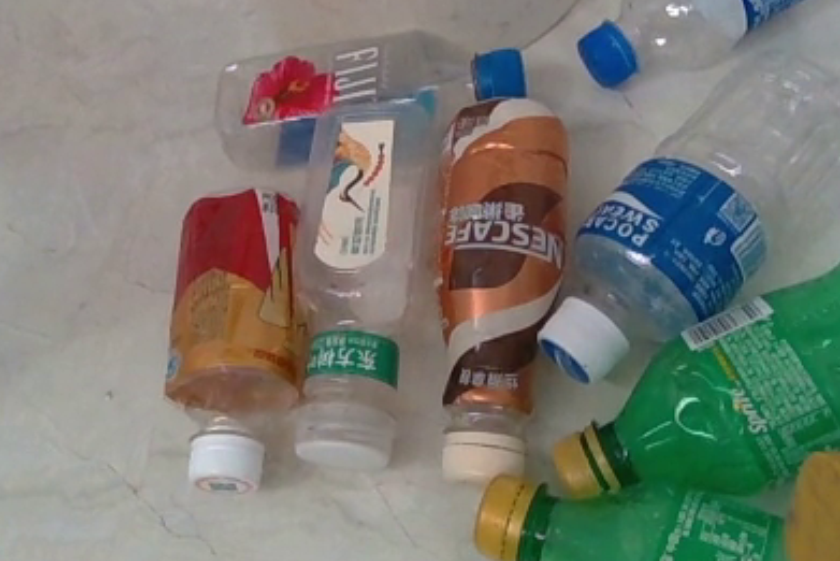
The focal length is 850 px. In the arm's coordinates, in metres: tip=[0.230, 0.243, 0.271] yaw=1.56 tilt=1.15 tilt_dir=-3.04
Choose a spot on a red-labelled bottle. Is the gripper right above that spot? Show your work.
Red-labelled bottle: pixel (233, 301)
Going straight down, the gripper lands: below the image
Offset right in the image ~ -0.109 m
Offset up in the image ~ 0.159 m
Image right, in the arm's axes = (cos(yaw), sin(yaw)) = (cos(1.56), sin(1.56)) = (0.011, 1.000)
Image up, in the arm's axes = (-sin(yaw), cos(yaw)) = (-1.000, 0.011)
Move = offset right * image right + offset up * image up = -0.109 * (0.011, 1.000) + 0.159 * (-1.000, 0.011) = (-0.160, -0.107) m
New position = tip + move = (0.230, 0.243) + (-0.160, -0.107) = (0.070, 0.136) m
Length of the move = sqrt((-0.160)**2 + (-0.107)**2) = 0.192 m
Lined up (within 0.02 m)? 0.192 >= 0.02, so no
